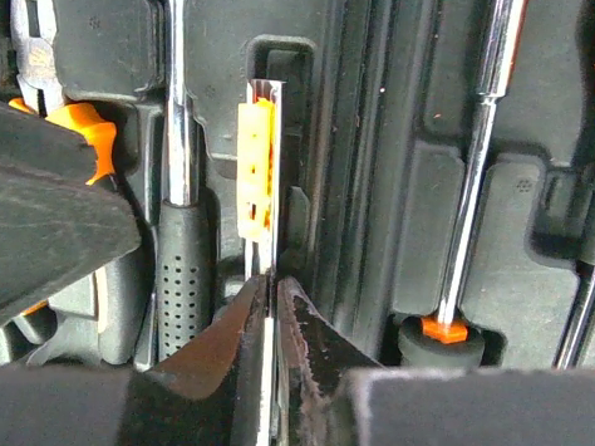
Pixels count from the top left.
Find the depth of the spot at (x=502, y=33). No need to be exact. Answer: Around 5 in
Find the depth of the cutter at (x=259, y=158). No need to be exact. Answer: Around 5 in
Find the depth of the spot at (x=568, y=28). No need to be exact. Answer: Around 5 in
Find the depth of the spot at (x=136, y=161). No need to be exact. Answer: Around 6 in
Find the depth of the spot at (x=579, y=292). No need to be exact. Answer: Around 5 in
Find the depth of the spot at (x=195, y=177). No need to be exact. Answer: Around 6 in
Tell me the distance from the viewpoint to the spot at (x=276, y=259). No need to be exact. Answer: Around 6 in
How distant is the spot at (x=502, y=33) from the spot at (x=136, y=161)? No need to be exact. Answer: Around 4 in
